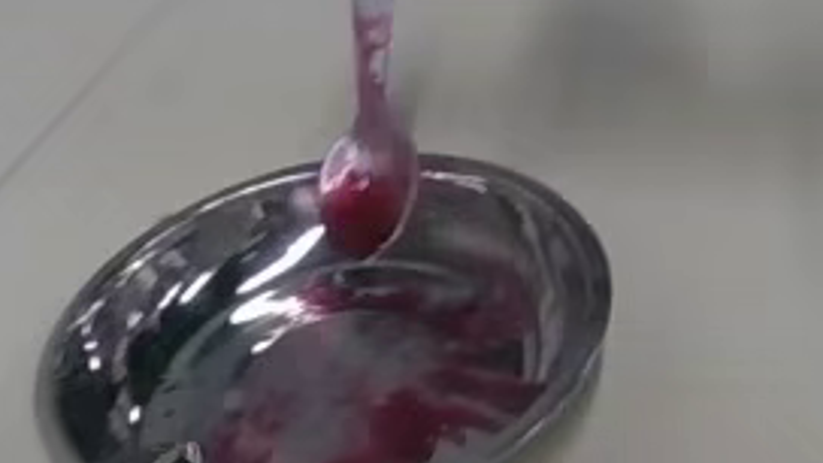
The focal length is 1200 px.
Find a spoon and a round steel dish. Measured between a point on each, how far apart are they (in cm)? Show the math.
Spoon: at (370, 174), depth ≈ 32.2 cm
Round steel dish: at (349, 391), depth ≈ 29.8 cm
Difference in the image plane ≈ 5.8 cm
Depth difference = 32.2 - 29.8 = 2.4 cm
Total distance = √(difference in the image plane² + depth difference²) = √(5.8² + 2.4²) = 6.3 cm
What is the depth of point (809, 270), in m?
0.310
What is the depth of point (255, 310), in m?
0.325
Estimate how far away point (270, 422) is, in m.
0.296
